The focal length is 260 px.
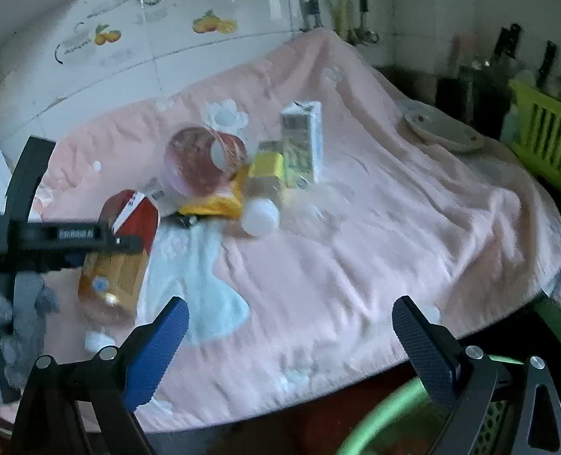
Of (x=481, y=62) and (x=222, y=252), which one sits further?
(x=481, y=62)

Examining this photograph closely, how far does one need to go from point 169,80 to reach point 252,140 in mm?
242

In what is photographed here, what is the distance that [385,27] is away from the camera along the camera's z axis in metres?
0.516

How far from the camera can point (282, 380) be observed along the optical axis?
223 mm

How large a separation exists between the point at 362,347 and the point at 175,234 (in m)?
0.260

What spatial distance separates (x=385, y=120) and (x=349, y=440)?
502 mm

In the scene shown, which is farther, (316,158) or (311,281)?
(316,158)

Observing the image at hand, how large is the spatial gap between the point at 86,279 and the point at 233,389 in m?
0.160

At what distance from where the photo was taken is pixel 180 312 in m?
0.103

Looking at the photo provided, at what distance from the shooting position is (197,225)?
323 mm

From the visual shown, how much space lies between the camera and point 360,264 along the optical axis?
24.2 cm

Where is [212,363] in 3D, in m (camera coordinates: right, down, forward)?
(-0.057, 0.111, 0.189)

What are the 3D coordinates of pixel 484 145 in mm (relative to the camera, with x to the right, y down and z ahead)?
(405, -165, 387)

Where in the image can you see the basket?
(374, 443)

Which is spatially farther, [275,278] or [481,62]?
[481,62]

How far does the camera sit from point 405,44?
1.748 feet

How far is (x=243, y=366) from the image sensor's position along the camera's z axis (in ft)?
0.631

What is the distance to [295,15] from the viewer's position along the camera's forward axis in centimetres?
46.7
